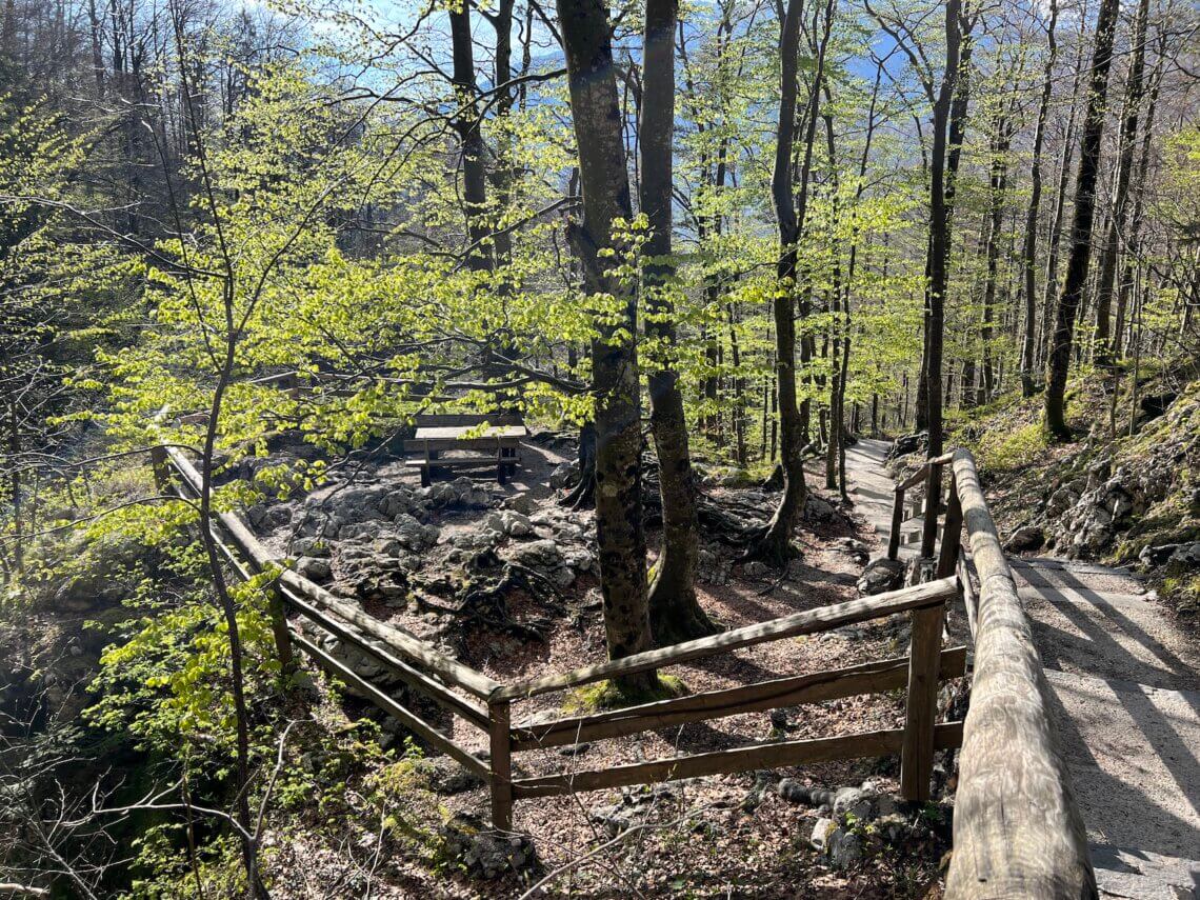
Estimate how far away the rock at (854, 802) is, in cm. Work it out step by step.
Edge pixels: (832, 804), (872, 804)
Real size ≈ 20.0 cm
Size in the image = 872 - 832 = 40 px
Focal length ≈ 680 px
Depth = focal length * real size / size in the image = 680 * 20.0 / 40 = 340.0 cm
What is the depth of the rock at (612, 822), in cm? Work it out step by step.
Edge pixels: (589, 818), (635, 818)
Real size ≈ 28.8 cm
Size in the image = 635 - 589 = 46 px
Depth = focal length * real size / size in the image = 680 * 28.8 / 46 = 425.7 cm
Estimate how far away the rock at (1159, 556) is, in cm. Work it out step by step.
Edge pixels: (1138, 553), (1179, 550)
Real size ≈ 38.1 cm
Size in the image = sqrt((1179 - 1138)^2 + (553 - 550)^2) = 41 px
Depth = focal length * real size / size in the image = 680 * 38.1 / 41 = 631.9 cm
